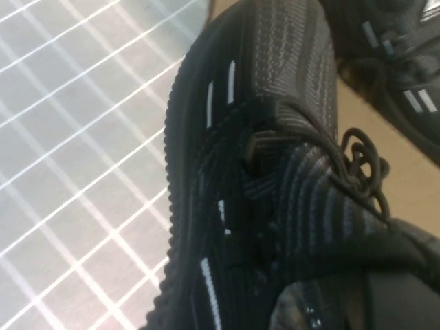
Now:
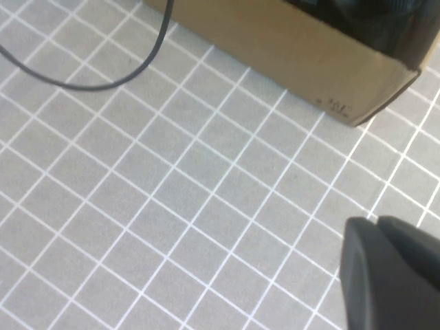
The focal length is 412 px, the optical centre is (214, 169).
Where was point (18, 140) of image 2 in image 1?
[56, 218]
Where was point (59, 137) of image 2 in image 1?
[102, 222]
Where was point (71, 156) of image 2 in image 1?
[111, 248]
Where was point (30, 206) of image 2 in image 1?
[53, 301]
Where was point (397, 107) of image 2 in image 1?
out of view
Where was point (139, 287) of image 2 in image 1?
out of view
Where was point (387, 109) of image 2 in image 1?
out of view
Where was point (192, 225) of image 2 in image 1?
out of view
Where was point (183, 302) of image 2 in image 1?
out of view
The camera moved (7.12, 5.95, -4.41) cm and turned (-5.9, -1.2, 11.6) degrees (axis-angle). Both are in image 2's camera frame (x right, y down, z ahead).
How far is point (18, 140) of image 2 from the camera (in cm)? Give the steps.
Same point in image 1: (56, 218)
Lens distortion: small
Without the rotation = (56, 218) rotated by (5.9, 1.2, -11.6) degrees = (76, 205)
Disparity in y = 205 − 140 = 65 px
Pixels from centre = 205 − 169 = 36 px
Depth = (focal length × move down − pixels from centre × move ahead) / disparity = (412 × 5.95 − 36 × (-4.41)) / 65 = (2451.4 − (-158.76)) / 65 = 2610.16 / 65 = 40.2 cm
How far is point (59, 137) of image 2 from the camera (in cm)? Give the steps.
Same point in image 1: (102, 222)
Lens distortion: small
Without the rotation = (102, 222) rotated by (5.9, 1.2, -11.6) degrees = (121, 200)
Disparity in y = 200 − 137 = 63 px
Pixels from centre = 200 − 169 = 31 px
Depth = (focal length × move down − pixels from centre × move ahead) / disparity = (412 × 5.95 − 31 × (-4.41)) / 63 = (2451.4 − (-136.71)) / 63 = 2588.11 / 63 = 41.1 cm
